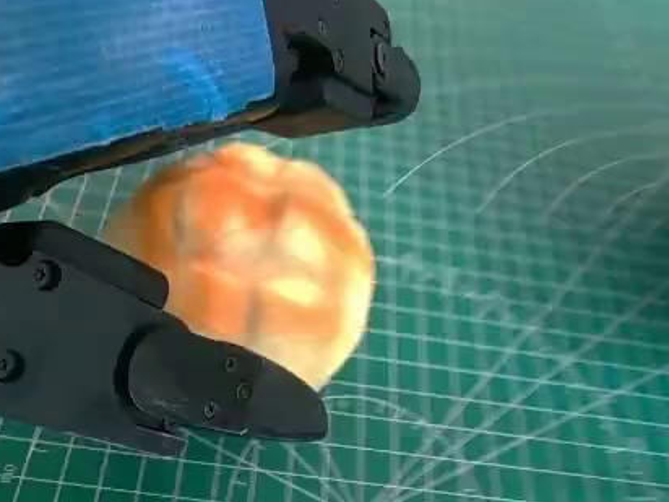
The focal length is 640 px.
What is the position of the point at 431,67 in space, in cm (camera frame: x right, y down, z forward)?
(4.1, -7.9, 28.4)

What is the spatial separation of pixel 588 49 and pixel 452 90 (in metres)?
0.09

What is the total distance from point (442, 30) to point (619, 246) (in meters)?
0.13

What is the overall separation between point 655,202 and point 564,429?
11.7cm

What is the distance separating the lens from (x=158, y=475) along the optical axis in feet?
0.51

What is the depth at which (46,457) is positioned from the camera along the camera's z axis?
15.3cm

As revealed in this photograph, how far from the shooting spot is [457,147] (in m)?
0.26

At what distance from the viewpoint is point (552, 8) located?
0.34 metres

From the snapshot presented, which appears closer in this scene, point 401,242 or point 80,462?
point 80,462

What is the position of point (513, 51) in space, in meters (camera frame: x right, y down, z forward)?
(0.082, -0.092, 0.305)

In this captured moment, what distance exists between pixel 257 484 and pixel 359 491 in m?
0.03

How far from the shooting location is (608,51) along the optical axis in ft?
1.05

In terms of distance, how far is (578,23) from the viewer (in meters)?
0.33

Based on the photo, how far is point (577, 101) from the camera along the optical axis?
292mm

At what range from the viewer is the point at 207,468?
160 millimetres

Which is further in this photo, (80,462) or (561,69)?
(561,69)

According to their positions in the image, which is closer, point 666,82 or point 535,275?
point 535,275

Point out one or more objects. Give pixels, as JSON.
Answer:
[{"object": "bun", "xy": [252, 257]}]
